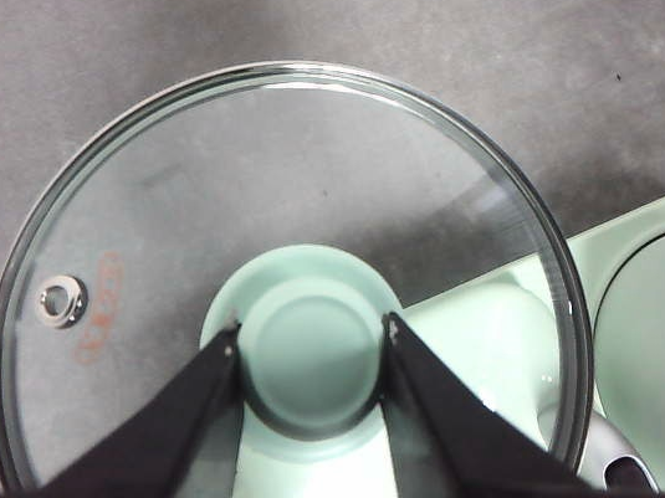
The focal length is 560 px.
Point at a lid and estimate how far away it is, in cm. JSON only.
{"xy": [330, 162], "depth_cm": 37.0}
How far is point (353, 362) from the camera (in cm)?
10.6
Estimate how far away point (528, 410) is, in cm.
25.5
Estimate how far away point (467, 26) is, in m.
0.397
